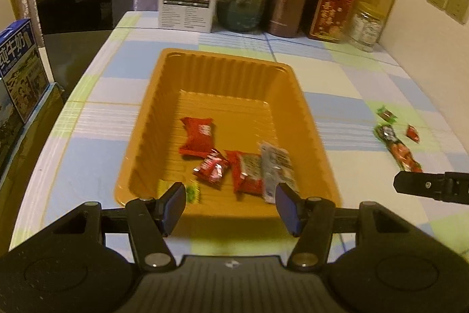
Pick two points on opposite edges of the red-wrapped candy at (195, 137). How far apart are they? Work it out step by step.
Physical span ≈ 5.0 cm
Edge pixels: (195, 156), (197, 118)
Span in the image = √((197 - 195)² + (156 - 118)²) = 38 px
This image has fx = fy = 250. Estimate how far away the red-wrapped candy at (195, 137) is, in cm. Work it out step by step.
Distance = focal length × physical span / span in the image = 250 × 5.0 / 38 = 32.9 cm
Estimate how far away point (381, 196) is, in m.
0.309
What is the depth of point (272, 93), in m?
0.415
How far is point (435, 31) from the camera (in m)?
0.507
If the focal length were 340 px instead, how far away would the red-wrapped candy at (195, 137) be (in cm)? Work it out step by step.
Distance = focal length × physical span / span in the image = 340 × 5.0 / 38 = 44.7 cm
